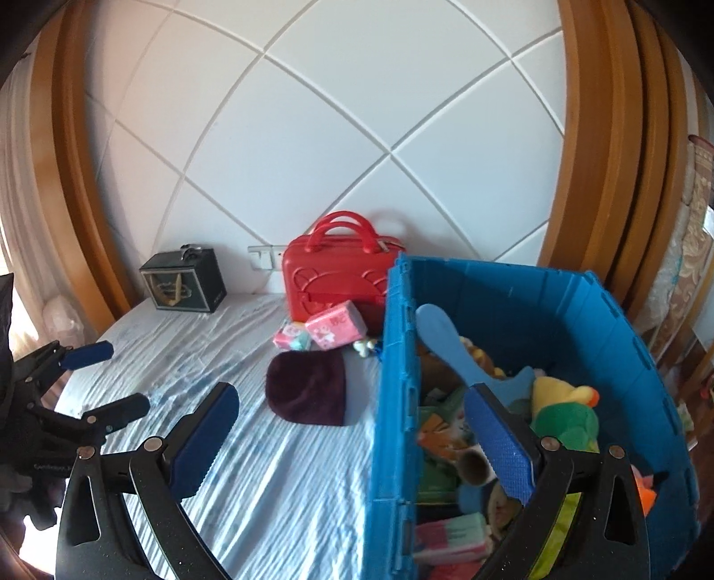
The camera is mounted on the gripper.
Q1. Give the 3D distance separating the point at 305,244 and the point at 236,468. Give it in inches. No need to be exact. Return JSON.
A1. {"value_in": 20}

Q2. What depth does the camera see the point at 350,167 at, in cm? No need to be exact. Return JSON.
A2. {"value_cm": 62}

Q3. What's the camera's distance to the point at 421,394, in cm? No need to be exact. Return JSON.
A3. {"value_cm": 41}

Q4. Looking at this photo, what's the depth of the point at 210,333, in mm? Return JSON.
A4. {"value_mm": 743}

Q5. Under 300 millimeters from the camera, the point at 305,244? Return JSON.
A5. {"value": false}

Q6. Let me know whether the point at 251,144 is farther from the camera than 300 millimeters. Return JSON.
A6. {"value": true}

